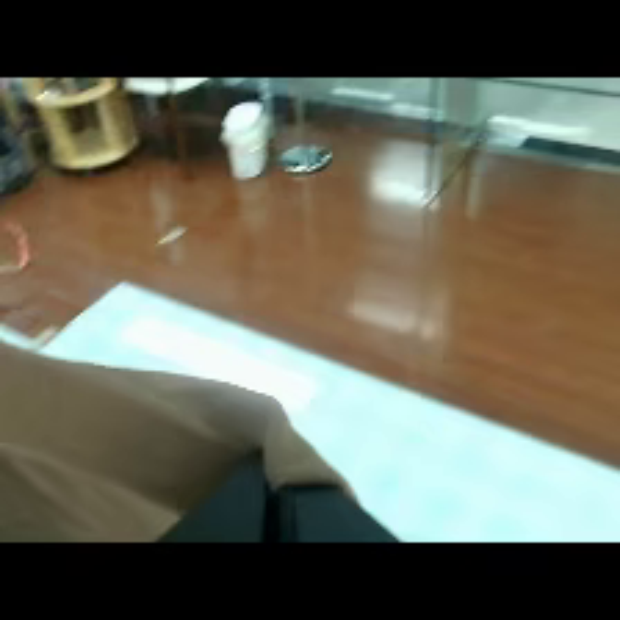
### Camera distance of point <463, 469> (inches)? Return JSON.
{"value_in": 32.4}

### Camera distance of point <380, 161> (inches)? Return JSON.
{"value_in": 54.4}

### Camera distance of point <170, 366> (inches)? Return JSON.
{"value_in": 39.5}

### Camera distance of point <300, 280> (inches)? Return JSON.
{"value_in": 44.3}

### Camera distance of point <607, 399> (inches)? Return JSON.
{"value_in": 34.6}

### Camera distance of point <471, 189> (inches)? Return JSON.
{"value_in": 50.0}

